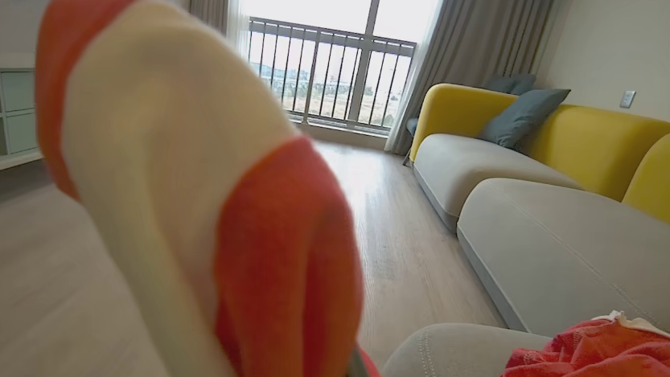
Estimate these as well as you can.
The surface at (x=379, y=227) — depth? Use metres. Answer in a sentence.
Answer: That's 1.84 meters.
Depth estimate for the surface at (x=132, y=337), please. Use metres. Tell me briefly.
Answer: 0.87 meters.
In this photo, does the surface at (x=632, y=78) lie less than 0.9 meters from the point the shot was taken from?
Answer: No.
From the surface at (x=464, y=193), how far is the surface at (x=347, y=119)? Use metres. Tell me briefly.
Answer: 2.37 meters or so.
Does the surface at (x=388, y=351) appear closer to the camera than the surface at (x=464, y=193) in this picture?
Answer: Yes.
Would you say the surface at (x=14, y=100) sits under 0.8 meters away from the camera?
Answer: No.
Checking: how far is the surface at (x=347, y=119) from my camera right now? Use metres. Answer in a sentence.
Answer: I'd say 4.02 meters.
